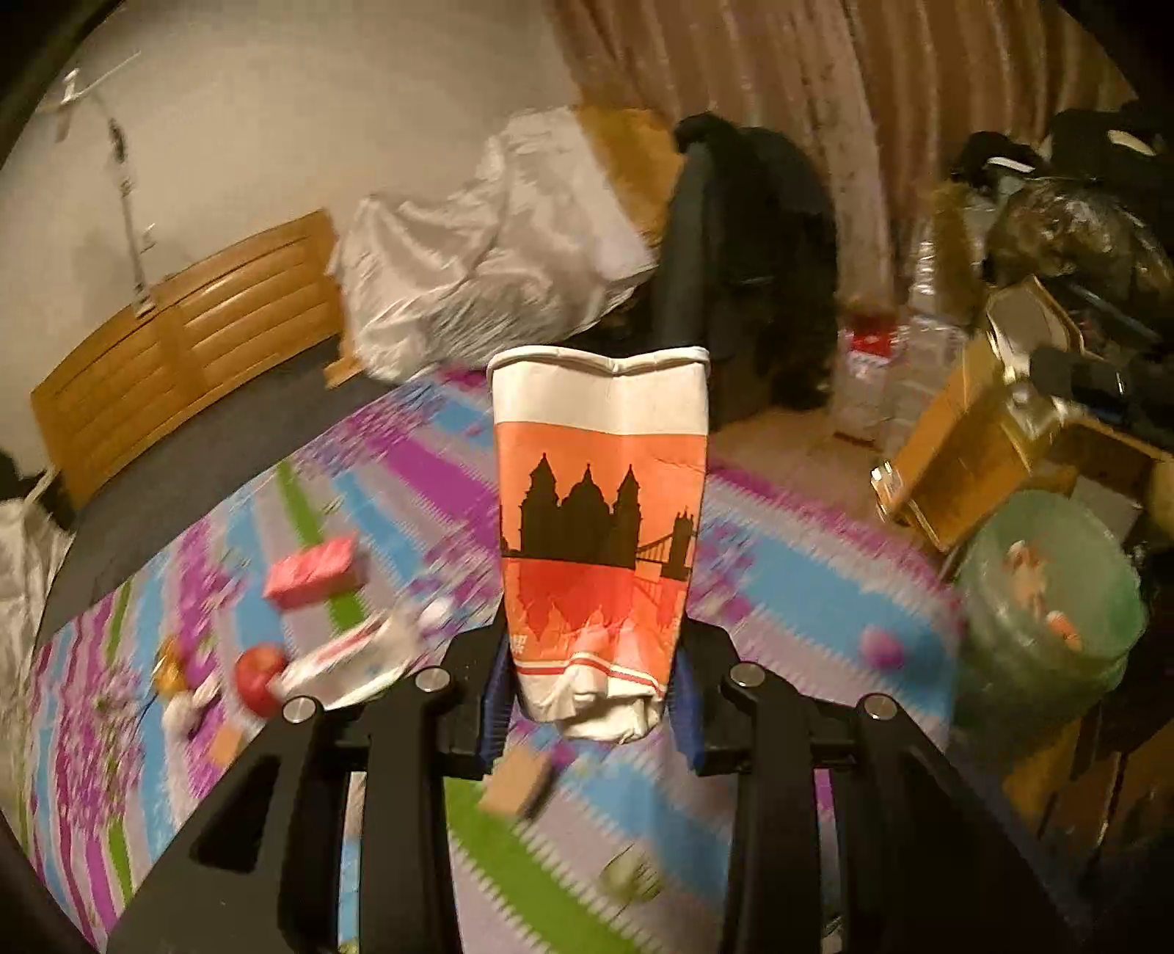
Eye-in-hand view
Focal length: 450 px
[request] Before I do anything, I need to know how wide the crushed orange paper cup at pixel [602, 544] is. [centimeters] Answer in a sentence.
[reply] Edge to edge, the crushed orange paper cup at pixel [602, 544] spans 4 cm.
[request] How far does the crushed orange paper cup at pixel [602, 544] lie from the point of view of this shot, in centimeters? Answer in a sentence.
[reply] The camera sees the crushed orange paper cup at pixel [602, 544] at a depth of 10 cm.
